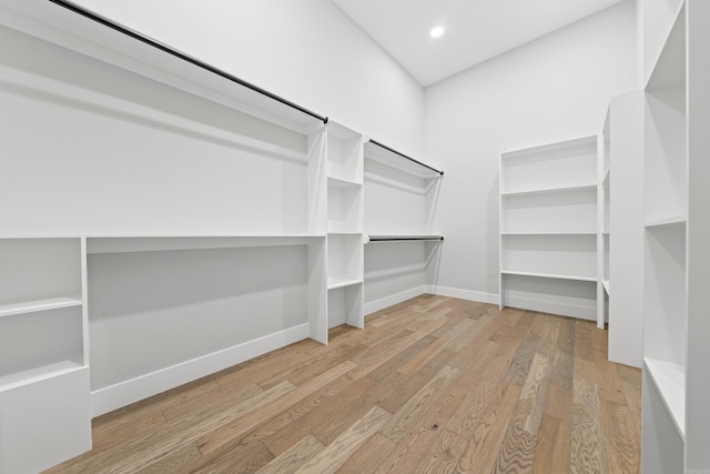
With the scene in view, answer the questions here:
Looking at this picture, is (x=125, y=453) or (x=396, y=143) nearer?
(x=125, y=453)

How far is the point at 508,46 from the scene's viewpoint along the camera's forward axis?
9.98 ft

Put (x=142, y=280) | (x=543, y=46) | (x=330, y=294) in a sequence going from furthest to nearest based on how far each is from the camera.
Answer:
(x=543, y=46) → (x=330, y=294) → (x=142, y=280)

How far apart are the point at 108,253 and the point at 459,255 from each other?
3.38 metres

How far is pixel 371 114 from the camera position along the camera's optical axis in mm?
2936

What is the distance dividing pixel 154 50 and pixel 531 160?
3380 mm

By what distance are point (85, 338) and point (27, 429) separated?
0.32 m

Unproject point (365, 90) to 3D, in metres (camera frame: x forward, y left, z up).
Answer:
(2.86, -0.11, 1.58)

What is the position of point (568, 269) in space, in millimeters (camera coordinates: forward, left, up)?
(2738, -2215, -334)

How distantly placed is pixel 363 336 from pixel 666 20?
2239mm

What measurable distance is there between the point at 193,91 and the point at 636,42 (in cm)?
368

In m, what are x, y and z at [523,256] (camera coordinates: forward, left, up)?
(3.00, -1.91, -0.23)

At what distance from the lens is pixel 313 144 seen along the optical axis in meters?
2.12

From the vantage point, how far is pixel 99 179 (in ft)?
4.19

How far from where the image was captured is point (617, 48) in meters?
2.50

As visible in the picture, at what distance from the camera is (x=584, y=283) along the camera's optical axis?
2662mm

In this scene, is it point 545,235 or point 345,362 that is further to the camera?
point 545,235

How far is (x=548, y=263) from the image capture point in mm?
2846

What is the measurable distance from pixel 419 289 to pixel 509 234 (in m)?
1.31

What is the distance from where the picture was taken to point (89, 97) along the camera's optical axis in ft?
4.10

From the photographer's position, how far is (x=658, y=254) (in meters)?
0.77

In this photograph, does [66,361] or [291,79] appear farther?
[291,79]

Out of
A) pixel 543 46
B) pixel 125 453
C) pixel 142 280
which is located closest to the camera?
pixel 125 453
